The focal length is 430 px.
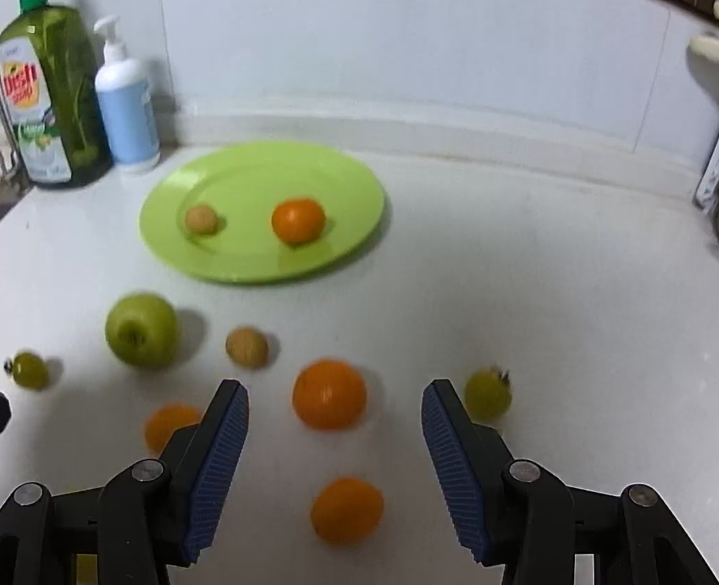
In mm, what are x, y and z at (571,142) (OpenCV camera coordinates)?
(258, -176, 443)

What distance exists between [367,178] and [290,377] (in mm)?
218

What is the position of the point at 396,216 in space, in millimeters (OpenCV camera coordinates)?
(35, -70, 387)

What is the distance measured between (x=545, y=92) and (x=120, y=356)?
1.604ft

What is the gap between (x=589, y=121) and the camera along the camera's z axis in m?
0.43

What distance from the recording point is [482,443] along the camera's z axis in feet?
0.30

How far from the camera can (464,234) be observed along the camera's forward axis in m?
0.37

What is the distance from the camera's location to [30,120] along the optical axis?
33.8cm

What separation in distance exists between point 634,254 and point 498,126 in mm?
210

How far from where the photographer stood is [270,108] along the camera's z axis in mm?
460

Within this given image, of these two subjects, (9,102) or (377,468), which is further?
(9,102)

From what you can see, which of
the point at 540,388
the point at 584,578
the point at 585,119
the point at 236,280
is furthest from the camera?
the point at 585,119

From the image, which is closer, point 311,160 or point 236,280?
point 236,280

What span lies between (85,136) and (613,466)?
0.57 meters

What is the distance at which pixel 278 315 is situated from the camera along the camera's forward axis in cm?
29.4

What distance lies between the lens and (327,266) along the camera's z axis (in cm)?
33.4

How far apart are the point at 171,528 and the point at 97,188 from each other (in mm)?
471

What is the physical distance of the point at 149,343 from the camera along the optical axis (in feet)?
0.76

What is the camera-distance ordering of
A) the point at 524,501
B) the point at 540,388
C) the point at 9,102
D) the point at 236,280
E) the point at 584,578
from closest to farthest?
the point at 524,501, the point at 584,578, the point at 540,388, the point at 236,280, the point at 9,102

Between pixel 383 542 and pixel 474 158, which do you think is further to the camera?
pixel 474 158

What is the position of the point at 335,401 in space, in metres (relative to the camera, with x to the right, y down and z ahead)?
(-0.012, 0.056, 0.212)

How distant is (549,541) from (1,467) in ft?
0.97

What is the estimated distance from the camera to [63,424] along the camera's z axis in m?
0.21
